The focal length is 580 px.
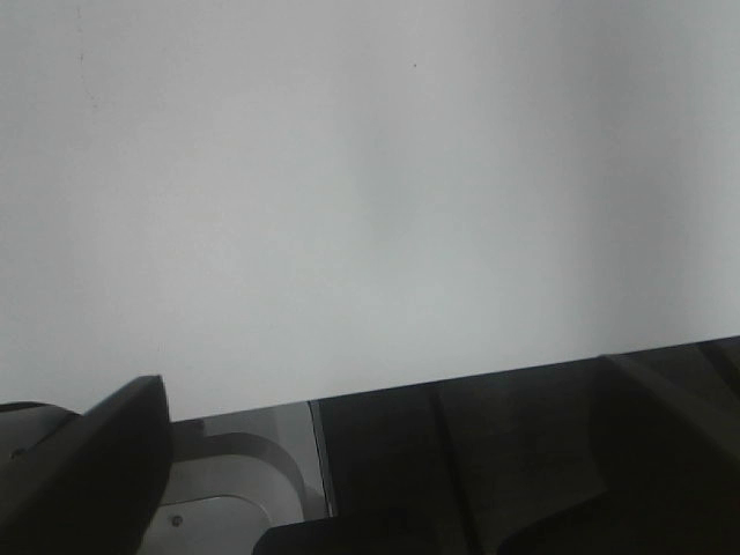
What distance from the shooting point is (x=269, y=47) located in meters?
0.277

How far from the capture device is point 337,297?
30.1 cm

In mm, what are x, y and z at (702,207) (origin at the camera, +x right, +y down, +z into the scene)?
(172, -25, 301)

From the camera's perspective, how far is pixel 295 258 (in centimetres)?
29.6

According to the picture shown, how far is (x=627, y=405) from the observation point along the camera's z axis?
0.343ft

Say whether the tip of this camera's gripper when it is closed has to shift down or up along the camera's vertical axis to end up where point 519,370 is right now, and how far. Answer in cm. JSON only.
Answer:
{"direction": "down", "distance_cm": 3.1}

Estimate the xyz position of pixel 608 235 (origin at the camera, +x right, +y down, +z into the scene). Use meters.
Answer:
(0.124, -0.011, 0.301)

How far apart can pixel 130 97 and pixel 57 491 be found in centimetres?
23.7

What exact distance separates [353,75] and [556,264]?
5.57 inches

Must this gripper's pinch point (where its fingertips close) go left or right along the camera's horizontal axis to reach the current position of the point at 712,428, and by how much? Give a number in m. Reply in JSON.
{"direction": "right", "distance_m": 0.051}

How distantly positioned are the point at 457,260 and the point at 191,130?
0.148 metres

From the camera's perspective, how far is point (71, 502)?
0.274 feet

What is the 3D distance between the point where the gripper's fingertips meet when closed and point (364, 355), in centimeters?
18.8

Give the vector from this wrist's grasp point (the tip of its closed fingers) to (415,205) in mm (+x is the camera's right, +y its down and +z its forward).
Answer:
(23, -58, 173)

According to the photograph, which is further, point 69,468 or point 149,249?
point 149,249

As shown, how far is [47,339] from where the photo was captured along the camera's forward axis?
29.9 cm

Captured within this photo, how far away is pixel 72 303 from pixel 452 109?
21.5 cm

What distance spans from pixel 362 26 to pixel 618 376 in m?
0.220

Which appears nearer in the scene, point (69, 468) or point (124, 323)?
point (69, 468)

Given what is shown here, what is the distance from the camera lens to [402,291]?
0.302m

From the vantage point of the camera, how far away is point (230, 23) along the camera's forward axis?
27.4 cm

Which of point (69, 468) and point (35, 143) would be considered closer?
point (69, 468)

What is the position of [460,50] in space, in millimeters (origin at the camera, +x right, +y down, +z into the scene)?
(44, -100, 281)

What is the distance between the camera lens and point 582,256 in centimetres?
30.3
